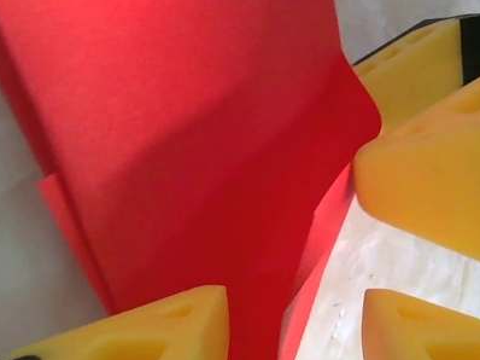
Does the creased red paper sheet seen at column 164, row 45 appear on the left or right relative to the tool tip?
left
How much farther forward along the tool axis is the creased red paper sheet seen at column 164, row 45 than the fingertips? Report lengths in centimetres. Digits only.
4.7
